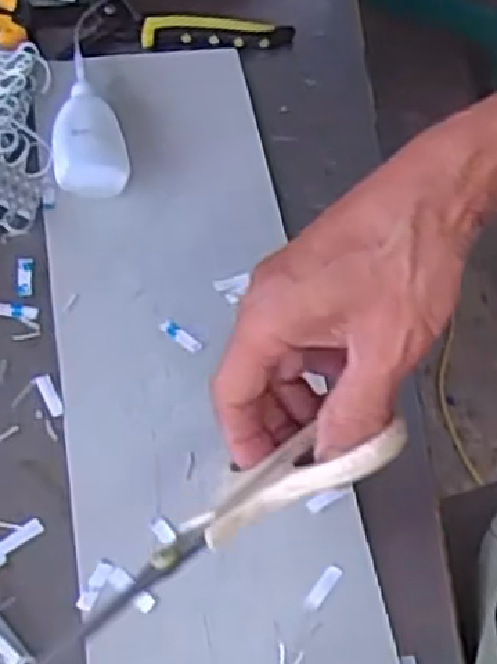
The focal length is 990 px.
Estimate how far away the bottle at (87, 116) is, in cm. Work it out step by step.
Endpoints: (76, 45), (99, 198)
Real size ≈ 9.5 cm
Apparent size = √((99 - 76)² + (198 - 45)²) = 155 px
Depth = focal length · real size / apparent size = 990 · 9.5 / 155 = 60.7 cm
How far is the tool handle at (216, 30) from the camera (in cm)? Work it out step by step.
Endpoints: (139, 32), (295, 31)
Real size ≈ 10.5 cm
Apparent size = √((295 - 139)² + (32 - 31)²) = 156 px
Depth = focal length · real size / apparent size = 990 · 10.5 / 156 = 66.6 cm
